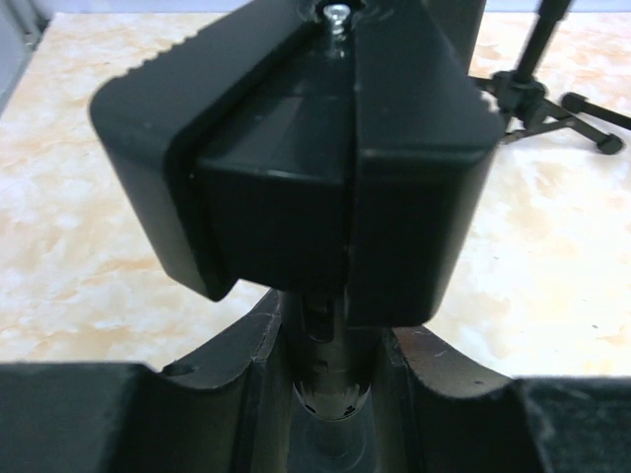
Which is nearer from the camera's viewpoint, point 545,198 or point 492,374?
point 492,374

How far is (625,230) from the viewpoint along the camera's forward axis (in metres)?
0.32

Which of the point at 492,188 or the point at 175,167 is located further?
the point at 492,188

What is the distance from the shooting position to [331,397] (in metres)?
0.12

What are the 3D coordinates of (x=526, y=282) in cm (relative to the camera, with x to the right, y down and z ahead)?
(14.7, 3.2, 29.0)

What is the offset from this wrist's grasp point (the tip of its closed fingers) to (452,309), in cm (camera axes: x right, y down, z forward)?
(8.5, 2.9, 12.9)

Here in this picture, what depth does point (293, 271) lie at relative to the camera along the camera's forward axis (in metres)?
0.06

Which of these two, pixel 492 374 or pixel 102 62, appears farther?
pixel 102 62

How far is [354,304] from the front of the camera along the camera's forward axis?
0.06 m

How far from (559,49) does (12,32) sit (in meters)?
0.61

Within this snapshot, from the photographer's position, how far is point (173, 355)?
0.858 ft

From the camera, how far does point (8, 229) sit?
313 mm

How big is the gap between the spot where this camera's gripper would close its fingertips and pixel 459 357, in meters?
0.07

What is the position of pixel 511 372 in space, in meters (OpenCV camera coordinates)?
(0.120, 0.083, 0.255)

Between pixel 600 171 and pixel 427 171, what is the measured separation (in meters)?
0.38

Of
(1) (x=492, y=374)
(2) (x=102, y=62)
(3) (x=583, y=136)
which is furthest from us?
(2) (x=102, y=62)

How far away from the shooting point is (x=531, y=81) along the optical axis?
0.30m

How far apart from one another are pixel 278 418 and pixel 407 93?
0.222 ft

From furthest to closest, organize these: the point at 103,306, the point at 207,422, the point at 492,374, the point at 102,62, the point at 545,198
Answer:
the point at 102,62 > the point at 545,198 > the point at 103,306 > the point at 492,374 > the point at 207,422

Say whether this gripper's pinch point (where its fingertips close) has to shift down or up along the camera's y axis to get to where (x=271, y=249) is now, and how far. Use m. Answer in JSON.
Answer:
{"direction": "up", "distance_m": 0.017}

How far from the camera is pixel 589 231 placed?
31.4cm

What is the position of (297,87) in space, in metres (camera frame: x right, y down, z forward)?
(-0.003, -0.022, 0.062)

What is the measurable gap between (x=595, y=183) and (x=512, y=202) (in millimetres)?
79

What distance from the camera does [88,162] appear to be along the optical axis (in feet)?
1.15

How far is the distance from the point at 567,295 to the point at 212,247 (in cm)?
29.4

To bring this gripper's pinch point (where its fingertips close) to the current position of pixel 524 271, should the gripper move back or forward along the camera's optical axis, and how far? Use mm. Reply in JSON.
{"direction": "forward", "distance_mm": 146}

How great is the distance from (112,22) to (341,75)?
510 millimetres
